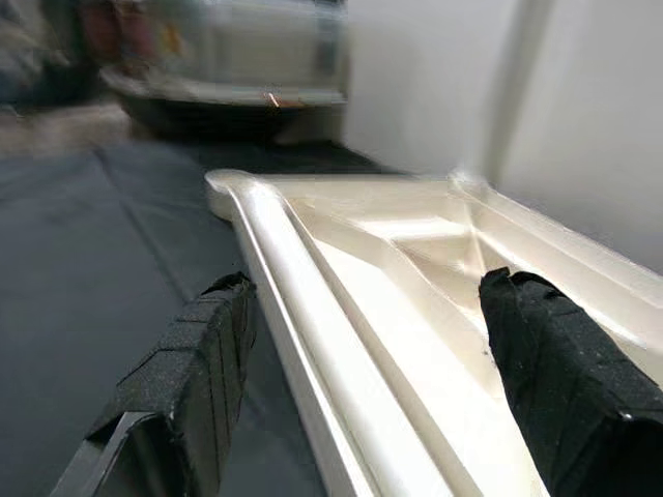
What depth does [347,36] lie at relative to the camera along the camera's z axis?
0.753 meters

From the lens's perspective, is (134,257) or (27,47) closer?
(134,257)

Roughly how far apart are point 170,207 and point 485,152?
42.2 cm

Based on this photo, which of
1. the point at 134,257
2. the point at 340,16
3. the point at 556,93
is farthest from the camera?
the point at 340,16

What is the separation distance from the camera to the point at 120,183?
492 mm

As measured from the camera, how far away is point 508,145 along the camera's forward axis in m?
0.565

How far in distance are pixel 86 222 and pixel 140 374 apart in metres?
0.396

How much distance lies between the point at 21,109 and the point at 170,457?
40.41 inches

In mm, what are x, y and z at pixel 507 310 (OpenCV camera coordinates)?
(38, 15, 91)

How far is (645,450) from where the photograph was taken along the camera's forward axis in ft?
0.191

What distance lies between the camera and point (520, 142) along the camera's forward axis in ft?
1.813

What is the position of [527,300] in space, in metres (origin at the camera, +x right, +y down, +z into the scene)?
(0.039, 0.012, 0.085)

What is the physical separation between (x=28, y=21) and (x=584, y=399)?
1.111 meters

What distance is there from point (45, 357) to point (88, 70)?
888 millimetres

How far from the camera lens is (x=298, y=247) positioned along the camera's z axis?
12.01 inches

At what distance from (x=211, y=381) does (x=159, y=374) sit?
11 millimetres

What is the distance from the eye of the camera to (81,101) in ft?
3.010

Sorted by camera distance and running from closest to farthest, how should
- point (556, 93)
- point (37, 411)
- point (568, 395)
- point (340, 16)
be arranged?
point (568, 395) → point (37, 411) → point (556, 93) → point (340, 16)

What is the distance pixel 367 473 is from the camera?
6.35 inches

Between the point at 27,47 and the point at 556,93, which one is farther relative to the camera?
the point at 27,47

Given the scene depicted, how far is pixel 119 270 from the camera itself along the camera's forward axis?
339 millimetres

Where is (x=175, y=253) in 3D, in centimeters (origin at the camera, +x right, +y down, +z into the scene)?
(-13.9, 1.0, 37.1)

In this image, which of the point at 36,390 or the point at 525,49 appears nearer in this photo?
the point at 36,390
